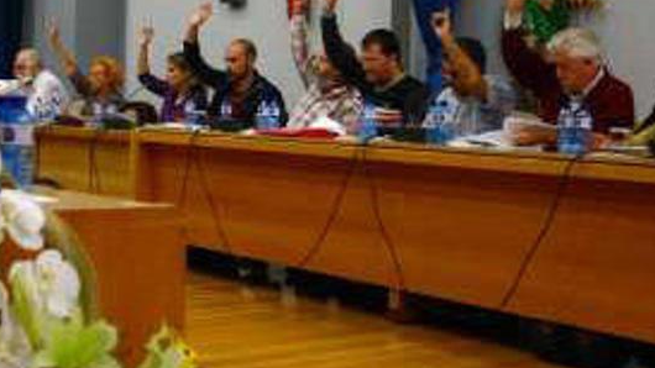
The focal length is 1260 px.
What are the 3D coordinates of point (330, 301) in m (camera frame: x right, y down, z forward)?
(0.01, 0.41, 4.35)

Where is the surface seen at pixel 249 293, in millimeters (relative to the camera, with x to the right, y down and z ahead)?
(-280, 391, 4525)

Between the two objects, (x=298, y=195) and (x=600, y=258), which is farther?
(x=298, y=195)

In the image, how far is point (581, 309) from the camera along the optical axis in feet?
10.8

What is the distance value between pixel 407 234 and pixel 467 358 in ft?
1.94

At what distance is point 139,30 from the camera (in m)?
8.76

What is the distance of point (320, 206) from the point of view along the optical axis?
4249 mm

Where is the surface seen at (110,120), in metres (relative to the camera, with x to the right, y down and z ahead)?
(-0.95, -0.28, 5.60)

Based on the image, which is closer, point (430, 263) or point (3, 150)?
point (3, 150)

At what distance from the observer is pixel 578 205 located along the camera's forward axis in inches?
130

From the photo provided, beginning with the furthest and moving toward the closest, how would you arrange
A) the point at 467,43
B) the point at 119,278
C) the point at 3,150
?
the point at 467,43, the point at 3,150, the point at 119,278

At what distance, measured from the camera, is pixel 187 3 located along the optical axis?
807 cm

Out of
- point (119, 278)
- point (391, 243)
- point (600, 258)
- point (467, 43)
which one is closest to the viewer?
point (119, 278)

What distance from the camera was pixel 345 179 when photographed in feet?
13.6

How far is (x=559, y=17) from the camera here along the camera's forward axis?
5.32 m

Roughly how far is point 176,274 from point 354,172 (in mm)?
2577

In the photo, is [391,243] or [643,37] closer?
[391,243]

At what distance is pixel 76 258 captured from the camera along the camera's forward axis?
124 centimetres

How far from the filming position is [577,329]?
332 cm

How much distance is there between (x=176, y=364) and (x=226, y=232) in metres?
3.56

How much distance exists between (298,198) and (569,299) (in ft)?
4.25

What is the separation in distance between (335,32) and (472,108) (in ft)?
2.42

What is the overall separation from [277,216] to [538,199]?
1.30m
